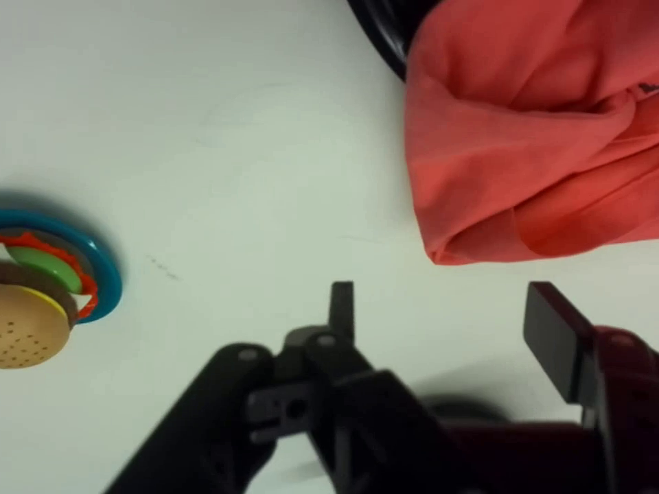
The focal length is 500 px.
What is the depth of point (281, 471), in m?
0.47
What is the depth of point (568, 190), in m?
0.24
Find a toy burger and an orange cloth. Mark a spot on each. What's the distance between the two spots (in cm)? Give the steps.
Toy burger: pixel (34, 283), depth ≈ 27.8 cm
Orange cloth: pixel (592, 107), depth ≈ 21.3 cm
Offset across the image ≈ 28.7 cm
Depth offset = 27.8 − 21.3 = 6.5 cm
Distance = √(offset across the image² + depth offset²) = √(28.7² + 6.5²) = 29.4 cm
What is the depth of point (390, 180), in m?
0.28
